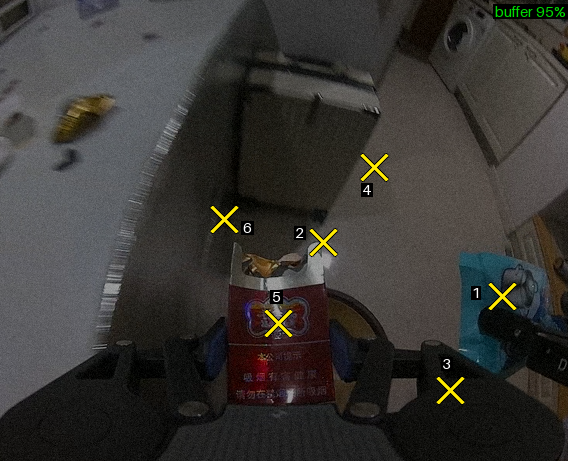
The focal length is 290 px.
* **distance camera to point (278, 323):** 13cm
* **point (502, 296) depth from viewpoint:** 16cm
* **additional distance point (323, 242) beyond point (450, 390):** 100cm
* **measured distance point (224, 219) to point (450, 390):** 75cm
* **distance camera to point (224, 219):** 78cm
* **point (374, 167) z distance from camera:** 129cm
